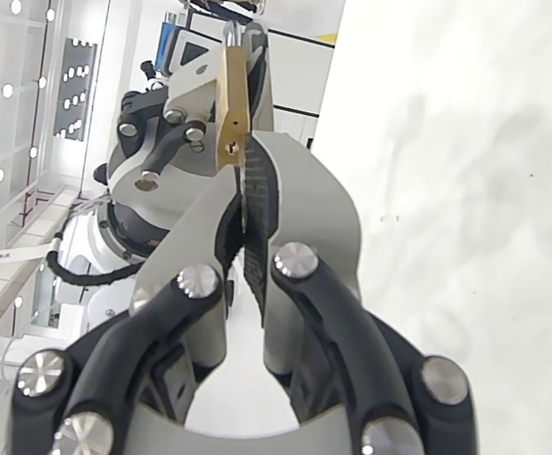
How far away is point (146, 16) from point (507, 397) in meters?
6.711

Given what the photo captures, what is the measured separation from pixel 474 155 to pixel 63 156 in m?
6.774

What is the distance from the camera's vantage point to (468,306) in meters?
0.257

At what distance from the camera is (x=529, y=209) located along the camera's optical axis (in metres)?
0.219

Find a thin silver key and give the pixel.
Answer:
[243, 190]

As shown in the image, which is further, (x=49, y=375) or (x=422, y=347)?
(x=422, y=347)

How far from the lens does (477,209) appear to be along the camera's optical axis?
25.5cm

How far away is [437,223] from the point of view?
289mm

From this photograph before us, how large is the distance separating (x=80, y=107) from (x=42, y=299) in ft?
9.553

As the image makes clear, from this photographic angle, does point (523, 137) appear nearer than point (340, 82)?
Yes

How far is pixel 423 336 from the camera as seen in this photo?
11.61 inches

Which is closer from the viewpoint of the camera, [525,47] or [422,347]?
[525,47]

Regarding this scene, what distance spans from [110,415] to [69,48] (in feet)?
22.772

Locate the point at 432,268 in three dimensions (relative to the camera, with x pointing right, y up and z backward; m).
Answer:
(0.106, -0.025, -0.292)

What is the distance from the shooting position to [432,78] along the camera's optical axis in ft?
1.006

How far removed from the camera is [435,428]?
75 mm

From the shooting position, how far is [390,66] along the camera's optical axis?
1.203 ft

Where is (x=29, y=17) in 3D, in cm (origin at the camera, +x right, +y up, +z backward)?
(-347.8, 299.3, -521.6)
